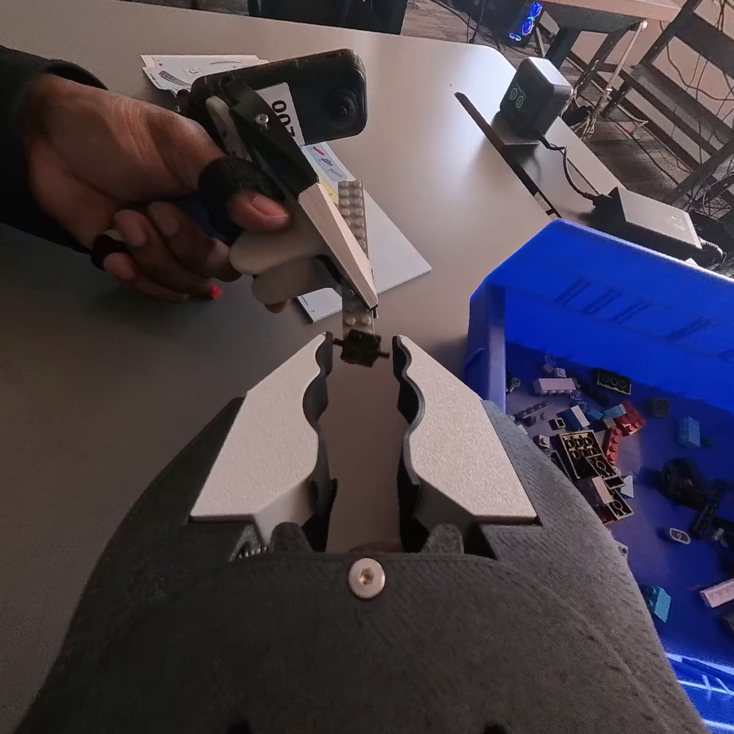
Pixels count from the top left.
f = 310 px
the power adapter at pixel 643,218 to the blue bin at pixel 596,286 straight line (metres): 0.247
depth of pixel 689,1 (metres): 2.069
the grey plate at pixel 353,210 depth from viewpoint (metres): 0.183
